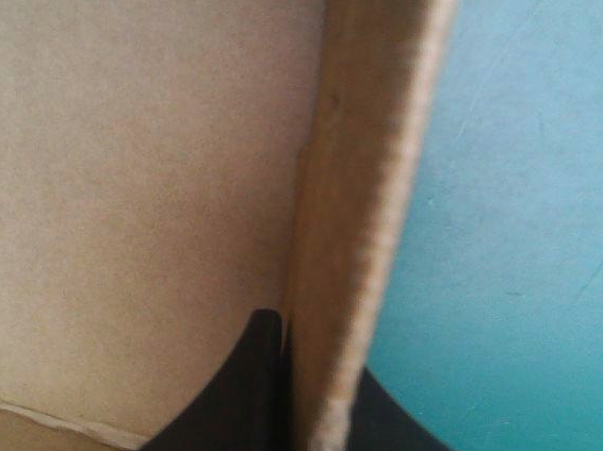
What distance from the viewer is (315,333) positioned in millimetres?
106

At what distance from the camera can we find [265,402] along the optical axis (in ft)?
0.271

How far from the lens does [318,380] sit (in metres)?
0.091

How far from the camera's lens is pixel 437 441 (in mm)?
73

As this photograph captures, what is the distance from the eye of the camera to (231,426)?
7.4 centimetres

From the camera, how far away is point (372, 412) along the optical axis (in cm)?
8.0

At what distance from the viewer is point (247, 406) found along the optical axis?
8.0cm

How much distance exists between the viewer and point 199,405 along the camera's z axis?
0.080 metres

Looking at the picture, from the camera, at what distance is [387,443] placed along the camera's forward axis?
0.072 m
